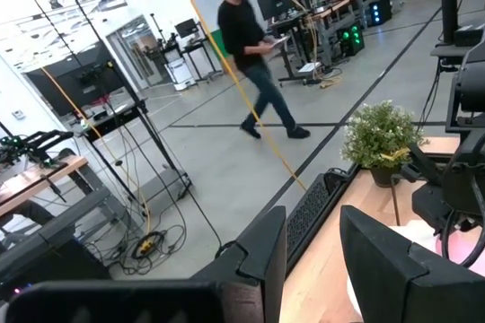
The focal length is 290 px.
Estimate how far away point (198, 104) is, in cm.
572.2
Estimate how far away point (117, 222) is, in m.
2.644
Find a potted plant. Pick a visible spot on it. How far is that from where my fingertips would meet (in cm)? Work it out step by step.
Where the fingertips would meet: at (311, 215), depth ≈ 11.0 cm
Potted plant: at (381, 130), depth ≈ 64.6 cm
Forward = object depth - fingertip depth = 64.6 - 11.0 = 53.6 cm
Right of the fingertips ≈ 20.5 cm
Down from the fingertips ≈ -9.5 cm
Distance = √(forward² + right² + down²) = √(53.6² + 20.5² + (-9.5)²) = 58.2 cm
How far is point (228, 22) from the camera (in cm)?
263.3
